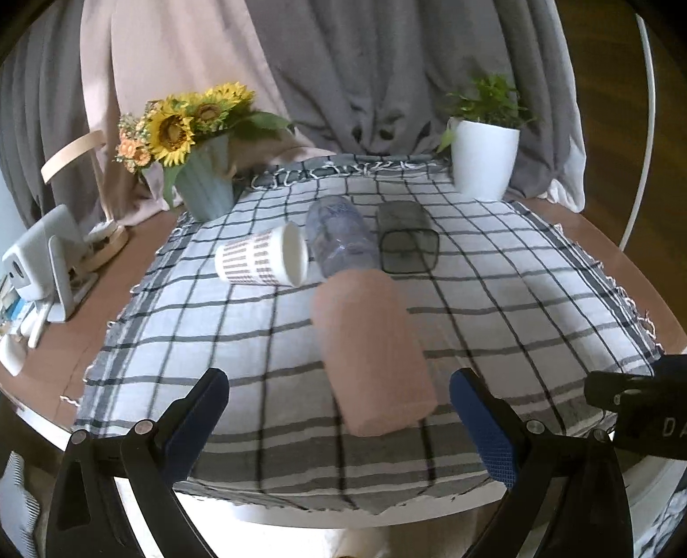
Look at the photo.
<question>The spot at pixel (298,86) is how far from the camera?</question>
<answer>~0.504 m</answer>
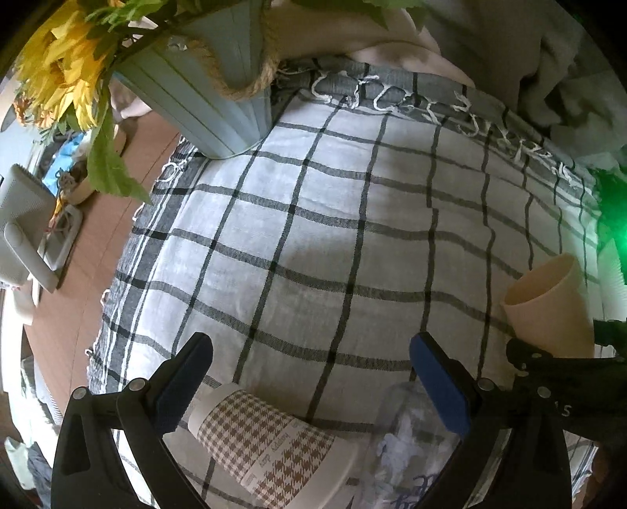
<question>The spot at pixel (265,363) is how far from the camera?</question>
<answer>~0.165 m</answer>
